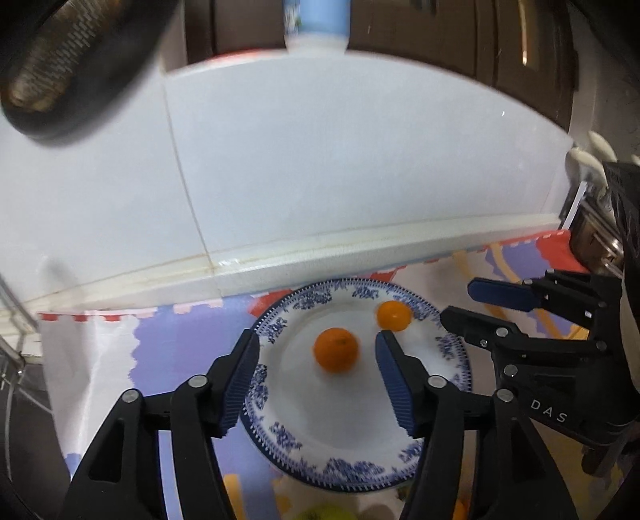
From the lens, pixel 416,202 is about 26.6 cm away.
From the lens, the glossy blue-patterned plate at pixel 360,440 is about 16.5 cm away.
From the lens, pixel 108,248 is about 20.2 cm away.
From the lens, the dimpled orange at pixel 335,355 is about 19.7 cm away.
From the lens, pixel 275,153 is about 19.4 cm away.
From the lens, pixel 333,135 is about 19.4 cm away.
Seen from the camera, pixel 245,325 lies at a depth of 24.9 cm.
